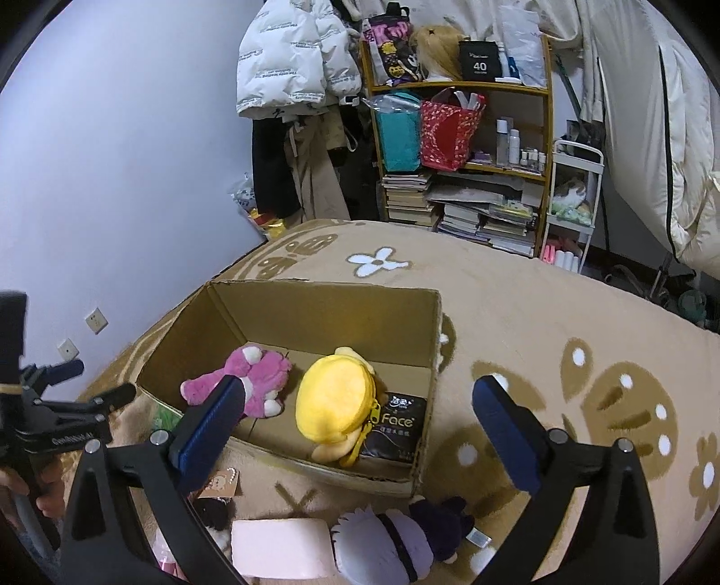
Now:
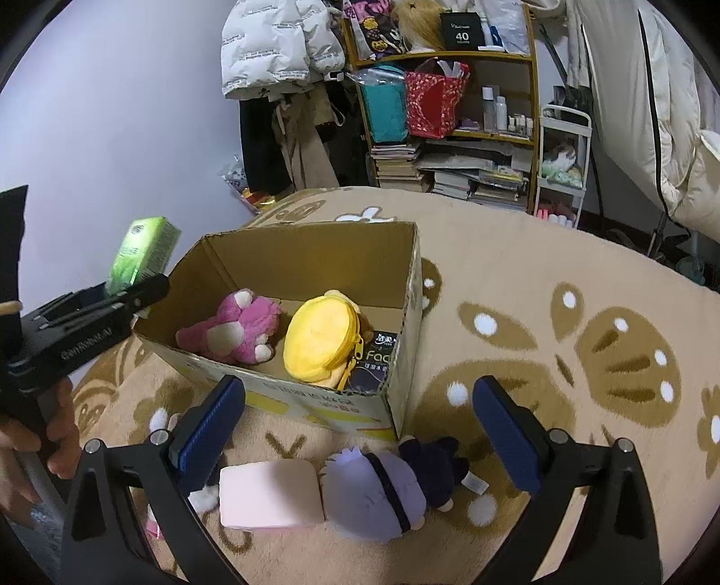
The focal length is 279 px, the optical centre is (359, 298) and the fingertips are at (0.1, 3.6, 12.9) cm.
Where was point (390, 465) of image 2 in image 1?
[401, 526]
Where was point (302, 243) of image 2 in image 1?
[316, 301]
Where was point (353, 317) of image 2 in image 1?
[369, 380]
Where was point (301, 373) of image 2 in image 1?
[316, 436]
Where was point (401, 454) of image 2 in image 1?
[412, 514]
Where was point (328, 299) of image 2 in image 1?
[342, 360]
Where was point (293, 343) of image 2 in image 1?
[306, 404]
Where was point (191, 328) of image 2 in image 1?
[197, 380]
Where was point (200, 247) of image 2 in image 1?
[205, 293]
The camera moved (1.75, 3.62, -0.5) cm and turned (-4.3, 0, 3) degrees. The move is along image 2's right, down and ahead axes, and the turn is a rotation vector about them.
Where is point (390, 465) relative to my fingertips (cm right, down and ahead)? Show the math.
Match in image 1: (401, 526)
Lens distortion: too large to triangulate
Depth: about 15.9 cm
Right of the camera: about 2.0 cm
Down from the camera: about 11.1 cm
From the fingertips = (right, down, depth) - fingertips = (2.0, 11.1, 15.9) - (0.1, 3.6, 12.9) = (1.9, 7.5, 3.0) cm
Would closing now pinch that exact spot? no
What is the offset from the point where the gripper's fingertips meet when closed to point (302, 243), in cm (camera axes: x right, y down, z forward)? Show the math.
Match in image 1: (316, 301)
Lens distortion: small
Corrected for the turn = (316, 301) rotated by (4.3, 0, -3) degrees = (316, 282)
Parallax in y = 282 - 243 = 39 px
Pixels from centre = 282 - 298 = -16 px
Depth = (focal length * move down - pixels from centre * move ahead) / parallax = (279 * 3.62 - (-16) * (-0.5)) / 39 = (1009.98 - 8) / 39 = 1001.98 / 39 = 25.7 cm
Right of the camera: about -5.4 cm
Down from the camera: about -5.2 cm
From the fingertips = (right, down, depth) - fingertips = (-5.4, -5.2, 25.7) - (0.1, 3.6, 12.9) = (-5.5, -8.8, 12.8) cm
Would closing now pinch that exact spot? no
